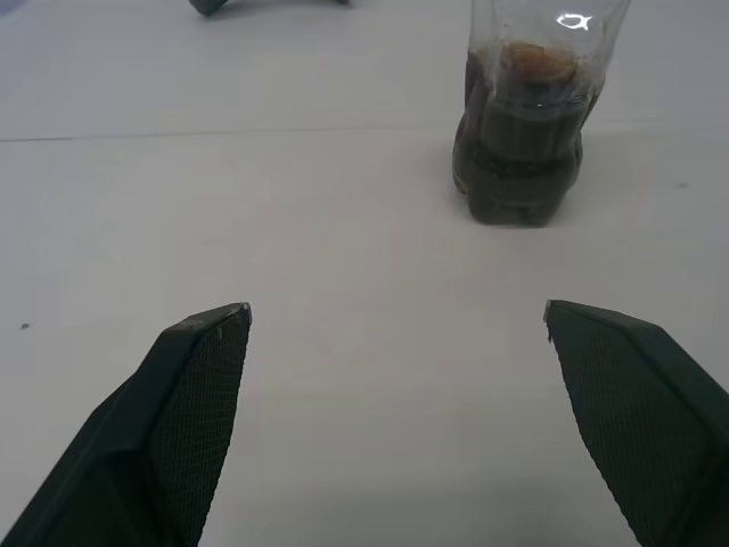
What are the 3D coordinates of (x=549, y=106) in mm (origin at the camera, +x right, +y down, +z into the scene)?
(76, -70, 182)

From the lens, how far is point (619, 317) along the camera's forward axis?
82 millimetres

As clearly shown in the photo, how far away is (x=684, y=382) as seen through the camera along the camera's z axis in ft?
0.210

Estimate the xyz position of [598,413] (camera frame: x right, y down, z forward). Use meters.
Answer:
(0.043, 0.025, 0.081)

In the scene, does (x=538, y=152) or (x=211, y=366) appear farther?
(x=538, y=152)

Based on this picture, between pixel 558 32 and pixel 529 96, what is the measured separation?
0.080 feet

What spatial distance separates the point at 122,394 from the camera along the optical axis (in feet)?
0.208

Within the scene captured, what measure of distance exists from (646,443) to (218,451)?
0.071 metres

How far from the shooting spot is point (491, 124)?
0.645 feet

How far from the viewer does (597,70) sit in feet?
0.582

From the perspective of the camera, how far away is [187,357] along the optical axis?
70mm

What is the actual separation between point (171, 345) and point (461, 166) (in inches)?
7.14

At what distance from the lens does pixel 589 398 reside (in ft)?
0.275

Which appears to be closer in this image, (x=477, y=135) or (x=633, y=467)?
(x=633, y=467)

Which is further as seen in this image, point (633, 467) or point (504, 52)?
point (504, 52)

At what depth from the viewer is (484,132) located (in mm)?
202

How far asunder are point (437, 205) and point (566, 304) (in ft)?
0.525

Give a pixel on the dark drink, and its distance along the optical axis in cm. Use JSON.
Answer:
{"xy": [517, 158], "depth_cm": 20.0}
